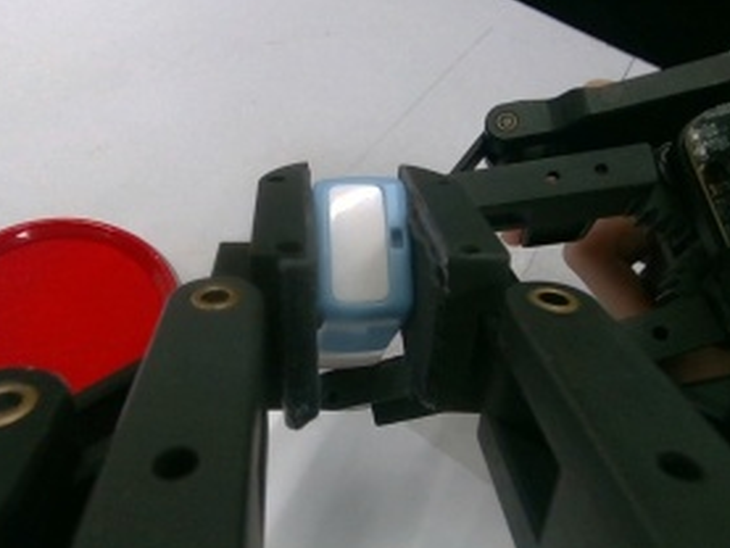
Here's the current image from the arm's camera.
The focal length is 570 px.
Query: Looking at this photo, what's the depth of the spot at <151, 185>?
Result: That's 22.8 centimetres.
Query: Quick one: depth of the spot at <436, 441>?
Result: Estimated at 19.7 centimetres.
Query: How far do you reckon the spot at <117, 148> is from the spot at <436, 441>?
Result: Around 17.4 centimetres.
Query: Depth check: which is nearer the camera, the spot at <238, 146> or the spot at <309, 438>?
Result: The spot at <309, 438> is in front.
Query: Which is the far one, the spot at <496, 98> or the spot at <417, 341>?
Result: The spot at <496, 98>, it's more distant.
